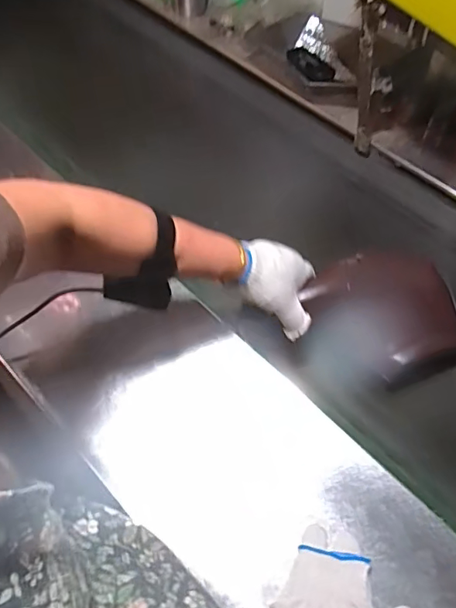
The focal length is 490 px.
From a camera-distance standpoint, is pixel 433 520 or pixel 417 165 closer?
pixel 433 520

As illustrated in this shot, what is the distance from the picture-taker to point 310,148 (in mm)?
956

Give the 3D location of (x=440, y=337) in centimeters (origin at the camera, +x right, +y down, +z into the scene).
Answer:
(28.1, 4.3, 61.3)

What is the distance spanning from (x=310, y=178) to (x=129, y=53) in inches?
23.26

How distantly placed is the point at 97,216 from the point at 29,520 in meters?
0.259

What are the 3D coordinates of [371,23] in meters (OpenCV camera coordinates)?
(0.224, -0.437, 0.709)

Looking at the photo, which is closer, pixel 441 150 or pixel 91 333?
pixel 91 333

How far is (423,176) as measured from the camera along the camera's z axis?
844 millimetres

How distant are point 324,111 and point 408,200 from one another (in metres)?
0.271

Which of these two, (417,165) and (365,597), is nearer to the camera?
(365,597)

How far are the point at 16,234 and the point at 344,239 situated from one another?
28.53 inches

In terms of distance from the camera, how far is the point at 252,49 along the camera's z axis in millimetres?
1033

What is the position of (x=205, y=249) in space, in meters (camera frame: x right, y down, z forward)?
(-0.021, -0.059, 0.513)

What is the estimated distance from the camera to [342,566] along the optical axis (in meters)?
0.487

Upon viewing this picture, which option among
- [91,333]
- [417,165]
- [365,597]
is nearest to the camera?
[365,597]

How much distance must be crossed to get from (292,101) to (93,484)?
81.6cm

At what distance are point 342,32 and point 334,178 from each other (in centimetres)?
45.7

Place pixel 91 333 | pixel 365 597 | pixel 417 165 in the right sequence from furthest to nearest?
1. pixel 417 165
2. pixel 91 333
3. pixel 365 597

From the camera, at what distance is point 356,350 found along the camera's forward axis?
1.994 ft

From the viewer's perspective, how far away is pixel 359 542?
0.507 metres

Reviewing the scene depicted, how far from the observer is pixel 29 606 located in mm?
244

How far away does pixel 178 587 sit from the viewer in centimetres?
44.0

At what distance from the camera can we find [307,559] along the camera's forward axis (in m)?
0.492
